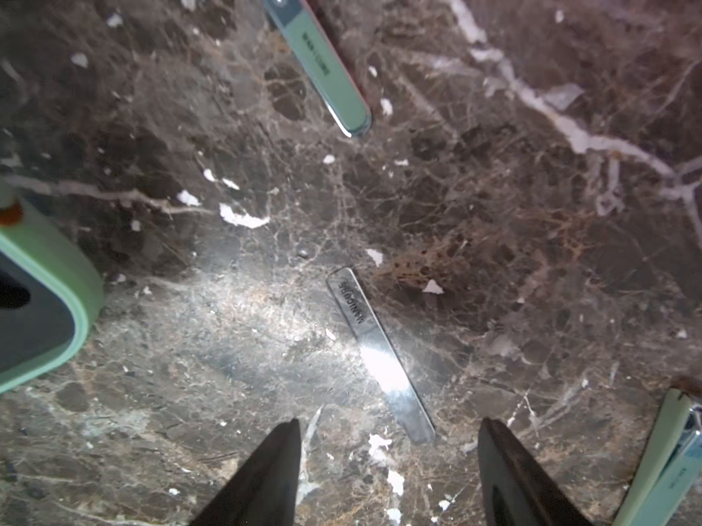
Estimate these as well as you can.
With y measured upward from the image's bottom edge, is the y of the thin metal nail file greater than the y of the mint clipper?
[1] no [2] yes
1
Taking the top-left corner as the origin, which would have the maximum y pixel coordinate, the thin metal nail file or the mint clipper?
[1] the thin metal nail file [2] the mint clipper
1
